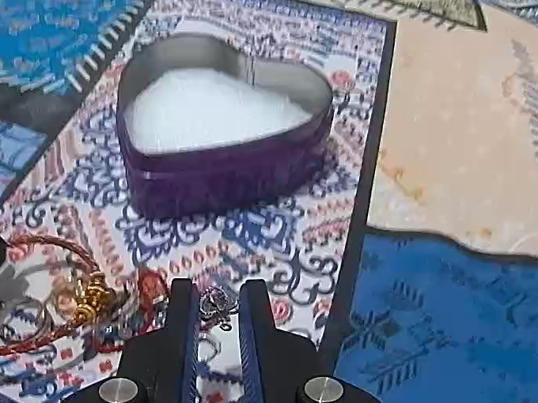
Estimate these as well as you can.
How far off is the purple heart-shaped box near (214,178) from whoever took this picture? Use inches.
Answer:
The purple heart-shaped box near (214,178) sits 7.5 in from the camera.
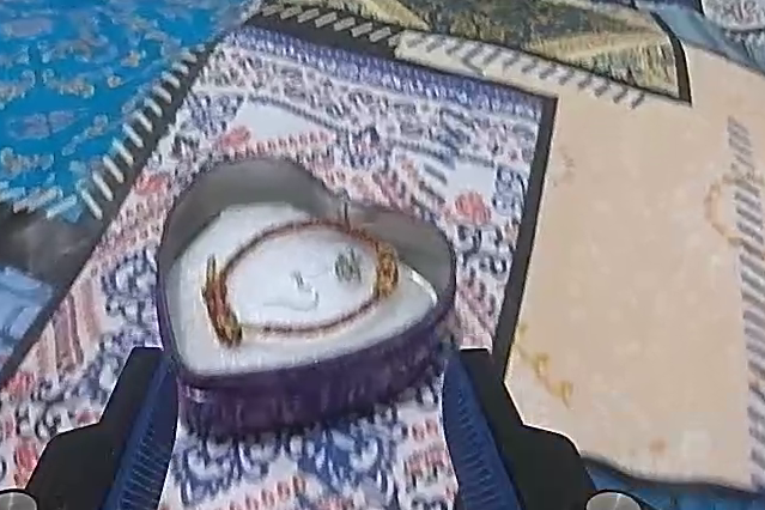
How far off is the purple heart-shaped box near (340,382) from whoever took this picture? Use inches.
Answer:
The purple heart-shaped box near (340,382) sits 8.5 in from the camera.
